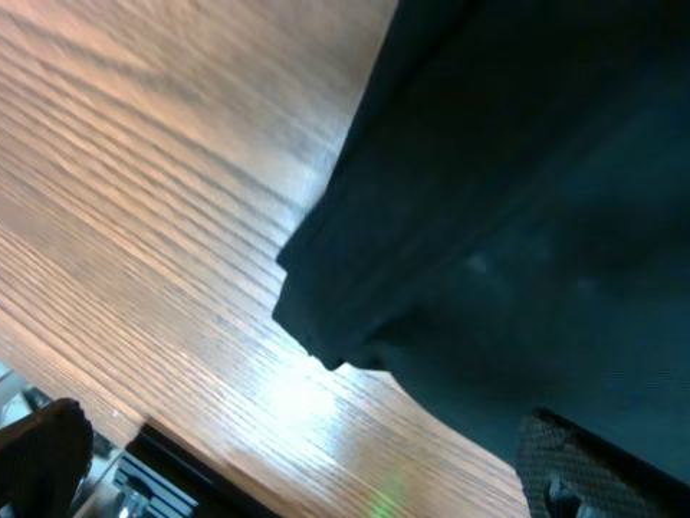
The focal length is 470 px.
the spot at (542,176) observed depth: 4.5 inches
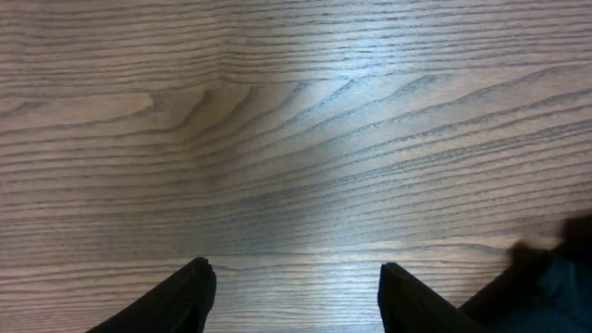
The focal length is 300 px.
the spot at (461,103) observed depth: 7.9 inches
